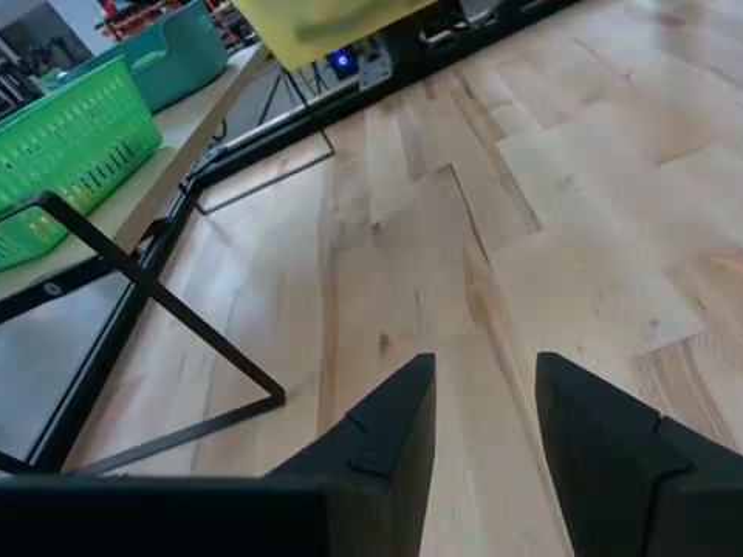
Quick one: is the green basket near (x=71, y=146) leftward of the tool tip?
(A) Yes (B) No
(A)
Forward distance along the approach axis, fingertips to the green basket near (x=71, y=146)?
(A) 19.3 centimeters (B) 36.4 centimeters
(A)
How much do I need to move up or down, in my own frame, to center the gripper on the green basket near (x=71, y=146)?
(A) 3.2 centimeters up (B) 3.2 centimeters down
(A)
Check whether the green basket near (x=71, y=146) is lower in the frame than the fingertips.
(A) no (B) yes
(A)
